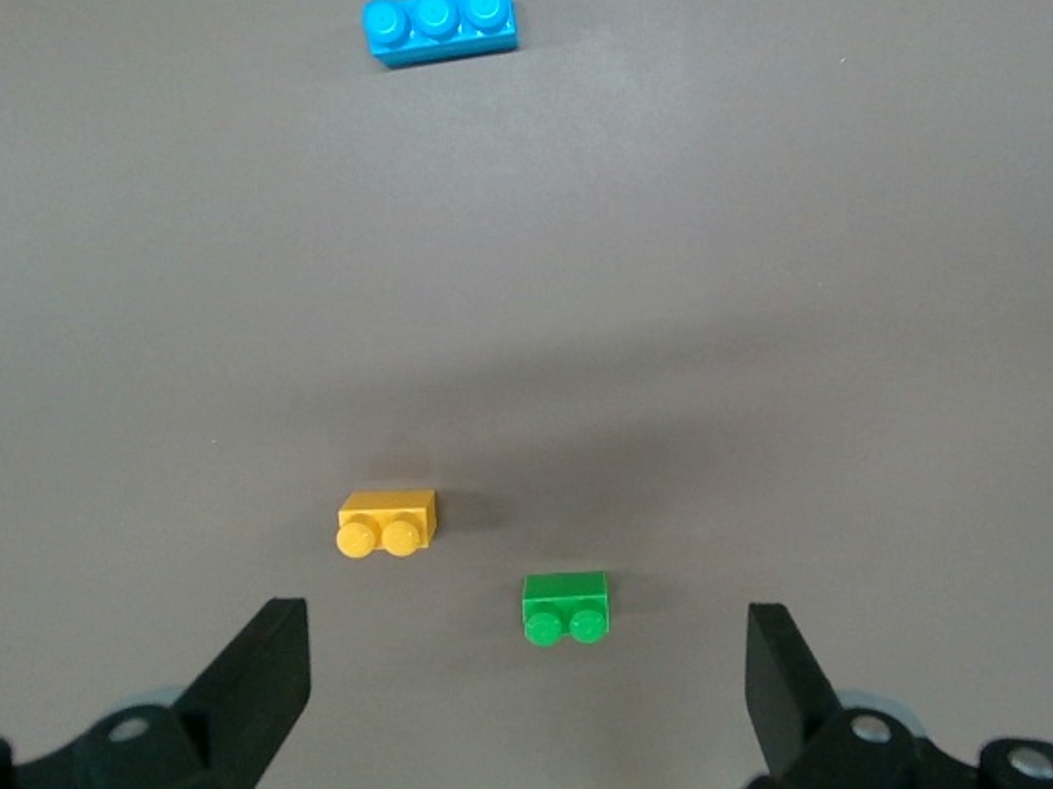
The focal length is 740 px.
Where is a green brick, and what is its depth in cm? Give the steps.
Location: (565, 602)
Edges: (524, 612), (608, 605)
Apparent span = sqrt((608 - 524)**2 + (612 - 605)**2) = 84 px
Actual span ~ 6.2 cm
Distance = focal length * actual span / apparent span = 740 * 6.2 / 84 = 54.6 cm
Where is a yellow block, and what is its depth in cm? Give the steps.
Location: (395, 521)
Edges: (339, 526), (434, 522)
Apparent span = sqrt((434 - 339)**2 + (526 - 522)**2) = 95 px
Actual span ~ 6.5 cm
Distance = focal length * actual span / apparent span = 740 * 6.5 / 95 = 50.6 cm
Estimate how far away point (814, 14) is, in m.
0.513
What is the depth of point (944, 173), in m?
0.535
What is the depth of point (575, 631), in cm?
53.3
